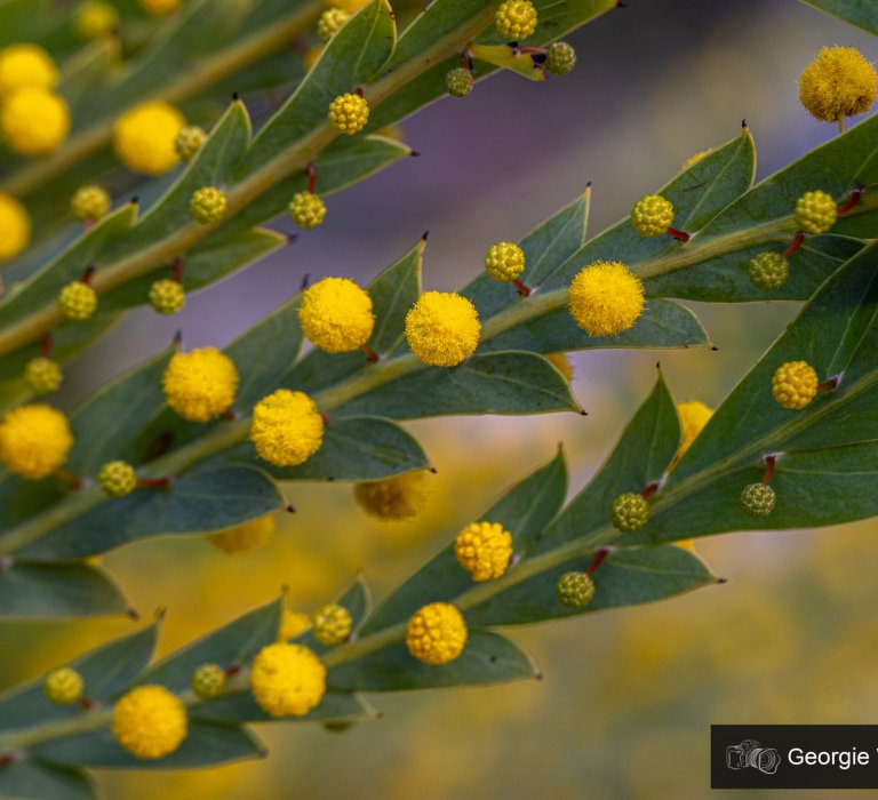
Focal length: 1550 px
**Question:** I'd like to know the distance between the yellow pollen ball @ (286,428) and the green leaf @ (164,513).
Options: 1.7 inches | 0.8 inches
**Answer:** 0.8 inches

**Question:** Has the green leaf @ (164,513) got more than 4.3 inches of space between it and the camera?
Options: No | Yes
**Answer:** Yes

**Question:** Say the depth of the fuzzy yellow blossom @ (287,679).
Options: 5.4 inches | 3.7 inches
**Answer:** 5.4 inches

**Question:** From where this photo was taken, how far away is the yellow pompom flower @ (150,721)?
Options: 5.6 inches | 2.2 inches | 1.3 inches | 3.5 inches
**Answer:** 5.6 inches

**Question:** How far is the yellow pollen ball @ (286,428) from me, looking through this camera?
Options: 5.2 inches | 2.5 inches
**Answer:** 5.2 inches

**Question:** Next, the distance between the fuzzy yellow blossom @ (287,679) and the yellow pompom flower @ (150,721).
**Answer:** 0.6 inches

